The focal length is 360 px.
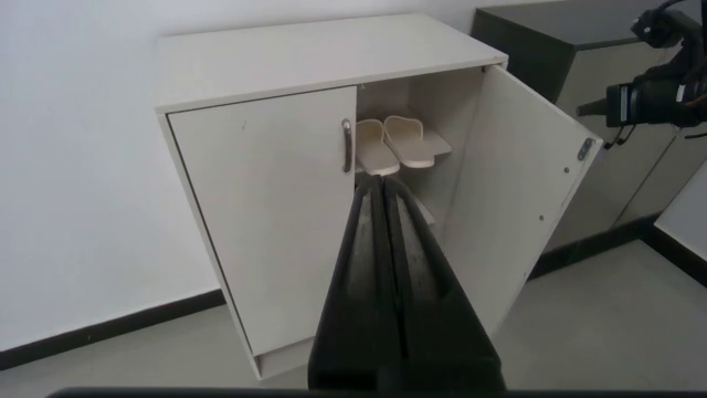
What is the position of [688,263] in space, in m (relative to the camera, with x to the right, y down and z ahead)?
(1.278, 0.227, 1.361)

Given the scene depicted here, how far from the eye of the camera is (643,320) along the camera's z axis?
1.247 m

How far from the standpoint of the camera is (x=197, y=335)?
1.147 m

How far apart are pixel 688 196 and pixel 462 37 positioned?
119.8 cm

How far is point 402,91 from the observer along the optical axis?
97.4 cm

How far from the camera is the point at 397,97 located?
3.211 ft

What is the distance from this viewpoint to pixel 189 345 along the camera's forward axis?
1.124 m

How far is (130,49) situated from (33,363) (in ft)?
3.308

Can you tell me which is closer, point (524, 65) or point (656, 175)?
point (524, 65)

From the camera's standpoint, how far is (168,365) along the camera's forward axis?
1079 millimetres

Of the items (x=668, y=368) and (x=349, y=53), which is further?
(x=668, y=368)

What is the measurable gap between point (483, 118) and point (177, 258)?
89.9 centimetres

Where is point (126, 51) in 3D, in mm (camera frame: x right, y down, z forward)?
(-436, -294, 692)

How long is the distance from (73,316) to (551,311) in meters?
1.525

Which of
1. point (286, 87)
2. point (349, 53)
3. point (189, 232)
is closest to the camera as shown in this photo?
point (286, 87)

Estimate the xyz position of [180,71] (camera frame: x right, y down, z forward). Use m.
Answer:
(-0.263, -0.203, 0.551)

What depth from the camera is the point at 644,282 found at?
135.2 centimetres

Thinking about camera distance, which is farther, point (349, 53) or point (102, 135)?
point (102, 135)

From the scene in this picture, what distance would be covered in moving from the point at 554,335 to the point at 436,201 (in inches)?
26.64

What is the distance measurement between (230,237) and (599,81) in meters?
0.821

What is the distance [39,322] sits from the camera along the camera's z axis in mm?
1012

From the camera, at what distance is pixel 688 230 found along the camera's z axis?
131.7 cm

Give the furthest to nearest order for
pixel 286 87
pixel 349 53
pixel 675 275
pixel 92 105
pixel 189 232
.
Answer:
pixel 675 275, pixel 189 232, pixel 92 105, pixel 349 53, pixel 286 87
